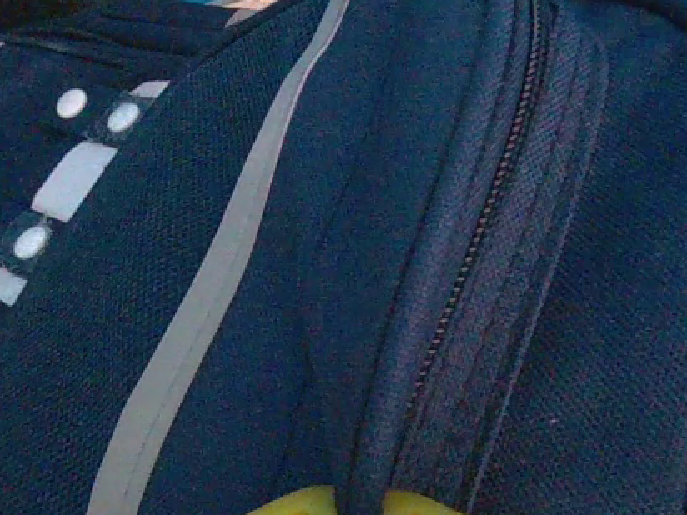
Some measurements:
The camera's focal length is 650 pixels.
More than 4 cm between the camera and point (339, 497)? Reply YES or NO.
YES
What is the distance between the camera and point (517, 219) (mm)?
91 mm or so.
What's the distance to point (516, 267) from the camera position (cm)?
9.2 cm, roughly.
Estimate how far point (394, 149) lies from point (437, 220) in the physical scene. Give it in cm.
Close to 1.7 cm.
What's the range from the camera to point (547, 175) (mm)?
Around 94 mm.
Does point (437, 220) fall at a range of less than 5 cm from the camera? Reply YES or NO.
NO
